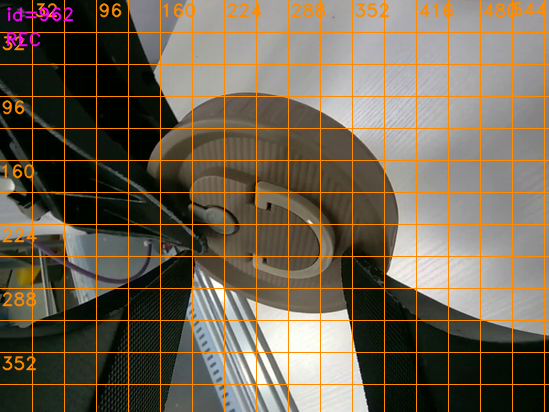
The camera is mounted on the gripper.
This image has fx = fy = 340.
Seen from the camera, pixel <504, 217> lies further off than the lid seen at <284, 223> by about 10.4 centimetres.
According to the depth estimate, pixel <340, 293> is 16.0 centimetres from the camera.
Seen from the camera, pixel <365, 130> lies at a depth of 31.8 centimetres.
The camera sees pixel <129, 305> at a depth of 8.6 centimetres.
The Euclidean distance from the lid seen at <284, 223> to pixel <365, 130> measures 21.3 centimetres.
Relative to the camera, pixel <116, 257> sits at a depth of 72.2 centimetres.
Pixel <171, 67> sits 55.5 centimetres from the camera.
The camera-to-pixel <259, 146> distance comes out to 12.3 centimetres.
